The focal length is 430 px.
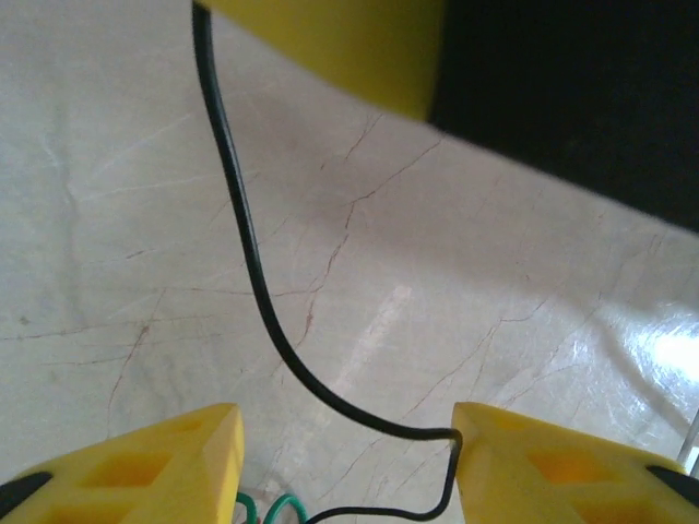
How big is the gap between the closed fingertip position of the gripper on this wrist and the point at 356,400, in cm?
7.2

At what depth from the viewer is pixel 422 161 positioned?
0.170 metres

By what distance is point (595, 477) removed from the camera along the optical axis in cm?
6.6

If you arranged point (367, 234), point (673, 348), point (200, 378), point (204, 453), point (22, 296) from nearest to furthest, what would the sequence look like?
point (204, 453) → point (22, 296) → point (200, 378) → point (367, 234) → point (673, 348)

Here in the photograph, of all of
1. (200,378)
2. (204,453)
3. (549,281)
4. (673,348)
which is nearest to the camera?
(204,453)

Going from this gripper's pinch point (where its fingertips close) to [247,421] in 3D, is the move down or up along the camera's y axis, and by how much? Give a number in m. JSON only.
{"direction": "down", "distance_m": 0.019}

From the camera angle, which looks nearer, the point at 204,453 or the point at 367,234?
the point at 204,453

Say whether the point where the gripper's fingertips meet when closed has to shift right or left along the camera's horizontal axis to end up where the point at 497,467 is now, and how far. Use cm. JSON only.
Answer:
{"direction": "right", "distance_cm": 2.4}

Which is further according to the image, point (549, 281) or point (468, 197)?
point (549, 281)

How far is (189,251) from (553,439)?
0.112 metres

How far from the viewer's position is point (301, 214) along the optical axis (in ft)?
0.496

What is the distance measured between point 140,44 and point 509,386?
0.637ft

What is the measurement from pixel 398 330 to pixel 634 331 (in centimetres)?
14.4

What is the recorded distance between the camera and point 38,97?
12.0cm

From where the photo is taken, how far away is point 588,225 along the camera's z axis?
20.8cm

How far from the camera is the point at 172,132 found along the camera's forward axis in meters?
0.134

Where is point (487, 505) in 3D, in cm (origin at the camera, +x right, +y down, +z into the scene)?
(2.5, 4.1, 7.3)

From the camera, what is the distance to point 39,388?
0.403 feet

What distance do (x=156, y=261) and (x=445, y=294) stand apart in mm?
110

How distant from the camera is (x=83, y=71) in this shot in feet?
0.405

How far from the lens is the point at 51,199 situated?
122mm

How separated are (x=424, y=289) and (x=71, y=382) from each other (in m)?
0.125

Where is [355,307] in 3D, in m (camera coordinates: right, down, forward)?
(0.005, 0.016, 0.161)

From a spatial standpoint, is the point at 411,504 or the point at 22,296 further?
the point at 411,504

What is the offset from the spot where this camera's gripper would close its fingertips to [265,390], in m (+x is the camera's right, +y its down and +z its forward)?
(-0.028, 0.009, 0.056)

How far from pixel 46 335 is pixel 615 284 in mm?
244

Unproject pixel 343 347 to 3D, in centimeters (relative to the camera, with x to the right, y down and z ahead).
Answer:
(0.0, 3.1, 16.0)
